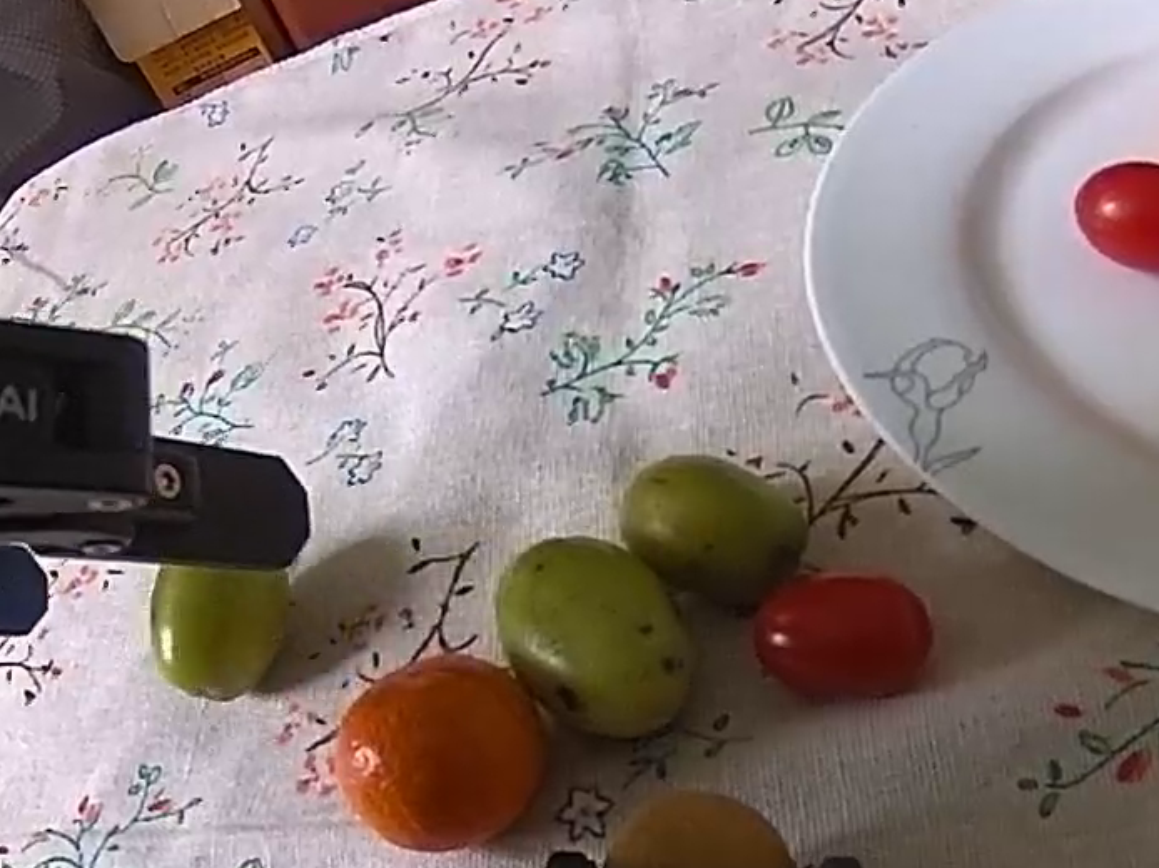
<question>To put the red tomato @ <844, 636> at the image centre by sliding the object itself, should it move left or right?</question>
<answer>left</answer>
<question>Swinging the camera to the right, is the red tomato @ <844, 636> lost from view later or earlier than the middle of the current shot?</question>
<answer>later</answer>
